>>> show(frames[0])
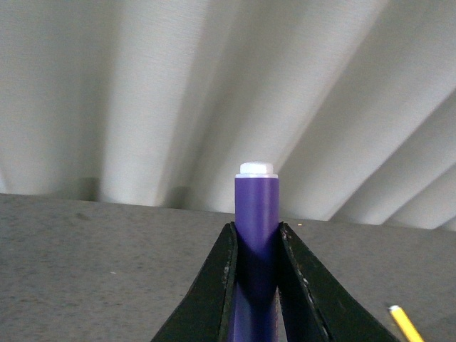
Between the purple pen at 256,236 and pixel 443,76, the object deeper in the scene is pixel 443,76.
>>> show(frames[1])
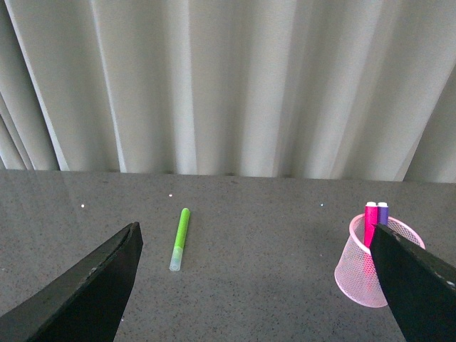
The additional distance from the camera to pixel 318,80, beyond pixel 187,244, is 98 millimetres.
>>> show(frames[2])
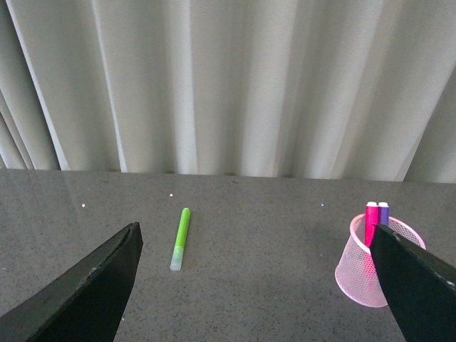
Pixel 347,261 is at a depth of 389 millimetres.
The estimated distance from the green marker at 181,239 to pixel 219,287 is 107 millimetres.
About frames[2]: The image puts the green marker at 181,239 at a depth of 468 millimetres.
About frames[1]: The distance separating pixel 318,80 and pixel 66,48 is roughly 483 millimetres.
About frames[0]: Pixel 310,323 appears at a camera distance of 63 millimetres.
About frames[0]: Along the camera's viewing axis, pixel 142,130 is 300 millimetres out.
